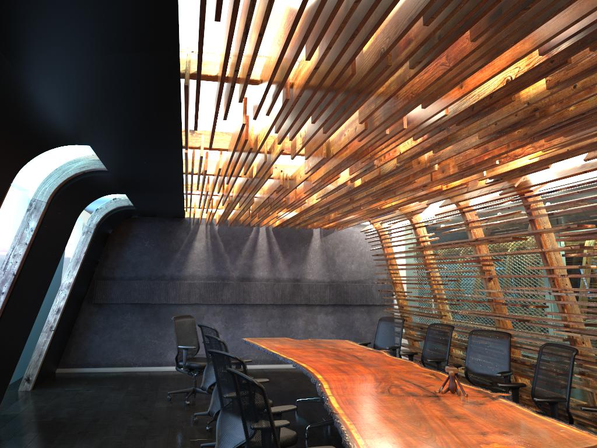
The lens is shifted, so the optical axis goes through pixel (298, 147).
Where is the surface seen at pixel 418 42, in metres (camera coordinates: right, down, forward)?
(0.58, -0.50, 2.47)

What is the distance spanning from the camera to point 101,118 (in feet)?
13.4

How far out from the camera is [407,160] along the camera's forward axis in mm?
4889

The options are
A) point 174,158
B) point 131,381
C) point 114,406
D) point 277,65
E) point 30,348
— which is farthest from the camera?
point 30,348

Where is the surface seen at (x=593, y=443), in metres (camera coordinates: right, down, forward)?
(1.90, 1.91, 3.30)

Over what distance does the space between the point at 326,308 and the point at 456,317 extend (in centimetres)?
296

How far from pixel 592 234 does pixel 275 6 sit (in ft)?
12.4

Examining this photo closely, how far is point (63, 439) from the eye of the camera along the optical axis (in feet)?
19.2

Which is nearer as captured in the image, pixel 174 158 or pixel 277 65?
pixel 277 65

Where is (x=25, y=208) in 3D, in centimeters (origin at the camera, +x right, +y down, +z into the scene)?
(-484, 108, 905)

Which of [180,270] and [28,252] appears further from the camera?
[180,270]

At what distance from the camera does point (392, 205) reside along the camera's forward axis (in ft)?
25.3

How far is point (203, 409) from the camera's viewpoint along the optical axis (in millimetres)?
7300

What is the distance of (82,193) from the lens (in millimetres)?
6896

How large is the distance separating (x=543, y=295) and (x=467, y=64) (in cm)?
574

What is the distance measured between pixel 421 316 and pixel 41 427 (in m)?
5.79

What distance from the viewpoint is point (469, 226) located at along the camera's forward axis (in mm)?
7054

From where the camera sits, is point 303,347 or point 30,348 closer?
point 303,347

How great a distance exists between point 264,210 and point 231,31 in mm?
6609

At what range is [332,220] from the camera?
9.92 metres

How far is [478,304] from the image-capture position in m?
8.76

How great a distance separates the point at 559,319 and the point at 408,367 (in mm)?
1776

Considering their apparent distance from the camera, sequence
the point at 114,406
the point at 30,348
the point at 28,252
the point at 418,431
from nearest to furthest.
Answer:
1. the point at 418,431
2. the point at 28,252
3. the point at 114,406
4. the point at 30,348
